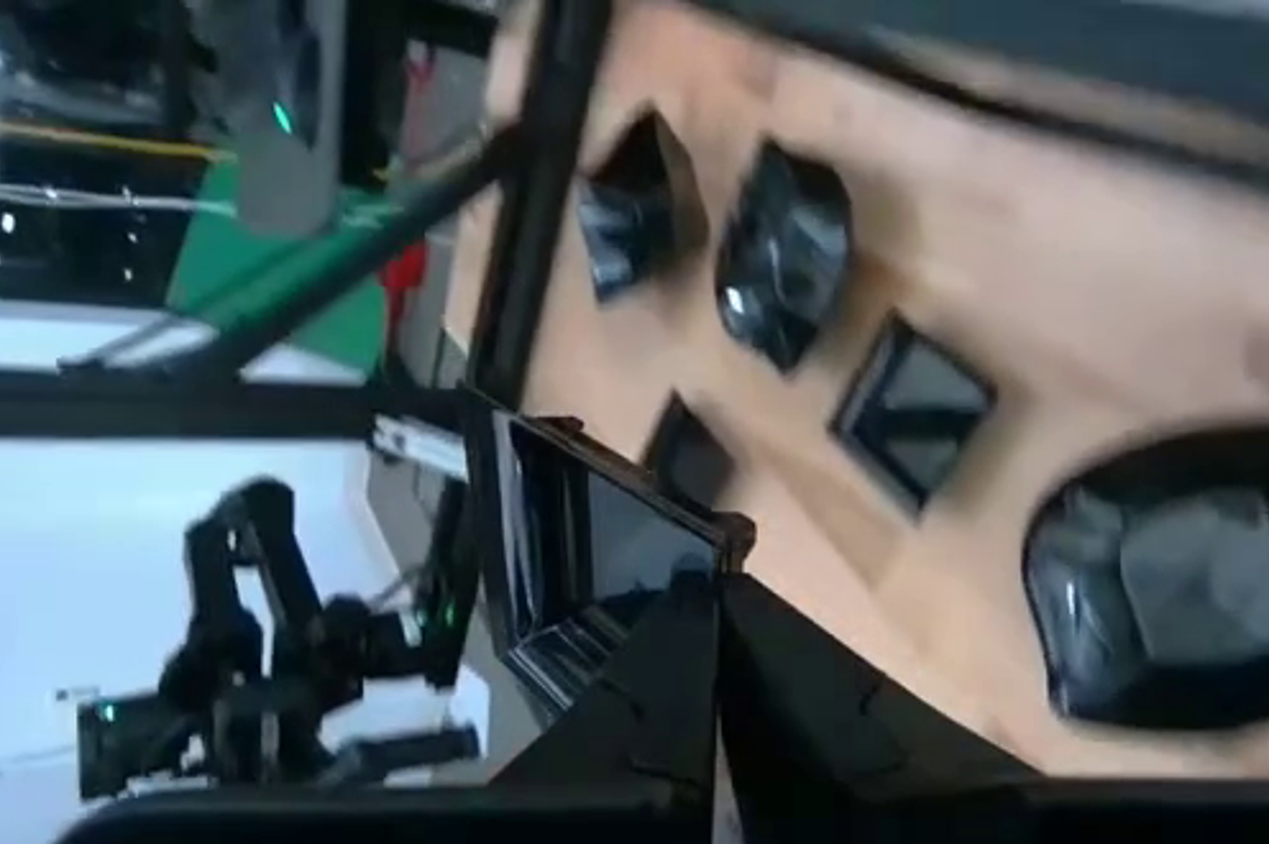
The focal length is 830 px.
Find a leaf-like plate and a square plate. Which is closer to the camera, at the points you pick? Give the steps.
Leaf-like plate: pixel (1198, 589), depth ~ 23.1 cm
Square plate: pixel (576, 569), depth ~ 13.9 cm
Depths: 13.9 < 23.1
Closer to the camera: square plate
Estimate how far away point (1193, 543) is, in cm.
23.2
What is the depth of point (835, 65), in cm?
37.1
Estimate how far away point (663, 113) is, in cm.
48.4
